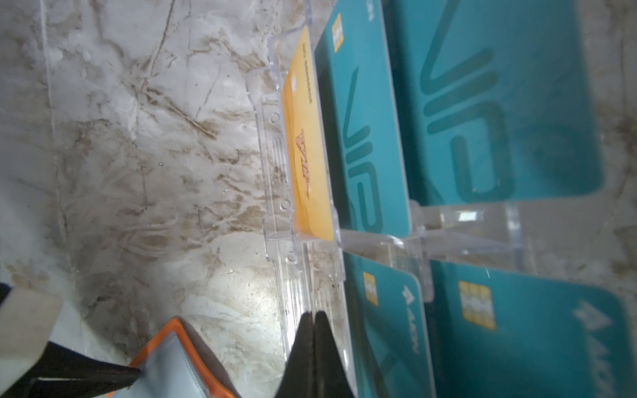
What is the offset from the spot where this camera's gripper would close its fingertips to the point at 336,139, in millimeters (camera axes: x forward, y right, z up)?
(4, 10, 74)

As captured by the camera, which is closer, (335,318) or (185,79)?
(335,318)

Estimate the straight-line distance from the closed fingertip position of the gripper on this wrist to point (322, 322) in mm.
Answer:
12

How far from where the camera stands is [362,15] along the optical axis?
73 mm

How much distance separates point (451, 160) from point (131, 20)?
273mm

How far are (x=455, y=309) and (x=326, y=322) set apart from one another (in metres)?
0.04

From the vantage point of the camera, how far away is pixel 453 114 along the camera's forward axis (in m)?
0.06

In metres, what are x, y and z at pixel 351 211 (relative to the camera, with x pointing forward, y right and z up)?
(0.093, 0.015, -0.006)

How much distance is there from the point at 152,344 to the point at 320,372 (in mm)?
196

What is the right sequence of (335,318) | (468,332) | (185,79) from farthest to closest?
(185,79)
(335,318)
(468,332)

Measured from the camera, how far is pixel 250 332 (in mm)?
172

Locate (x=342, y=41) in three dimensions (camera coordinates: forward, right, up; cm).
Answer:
(8.6, 1.1, 5.6)

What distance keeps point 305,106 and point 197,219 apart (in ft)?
0.43

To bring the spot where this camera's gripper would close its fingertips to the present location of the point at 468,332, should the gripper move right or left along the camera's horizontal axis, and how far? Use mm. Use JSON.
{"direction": "right", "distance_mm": 46}

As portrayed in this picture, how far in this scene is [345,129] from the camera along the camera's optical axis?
0.09 meters

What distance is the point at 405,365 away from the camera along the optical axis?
7.1cm

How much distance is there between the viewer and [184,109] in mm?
184

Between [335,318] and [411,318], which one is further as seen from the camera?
[335,318]

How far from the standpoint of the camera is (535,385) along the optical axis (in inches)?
2.05

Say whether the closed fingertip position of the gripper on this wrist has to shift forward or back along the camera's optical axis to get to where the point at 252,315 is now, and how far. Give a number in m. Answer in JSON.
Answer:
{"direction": "forward", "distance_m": 0.078}

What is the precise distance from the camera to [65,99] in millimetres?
208

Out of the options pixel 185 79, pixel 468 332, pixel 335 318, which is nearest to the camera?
pixel 468 332

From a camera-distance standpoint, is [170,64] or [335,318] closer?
[335,318]

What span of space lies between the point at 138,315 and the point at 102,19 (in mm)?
248

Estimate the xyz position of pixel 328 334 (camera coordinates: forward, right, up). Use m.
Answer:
(0.079, 0.005, -0.046)

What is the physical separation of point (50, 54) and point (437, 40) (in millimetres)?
333

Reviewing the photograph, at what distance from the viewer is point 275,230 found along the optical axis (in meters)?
0.17
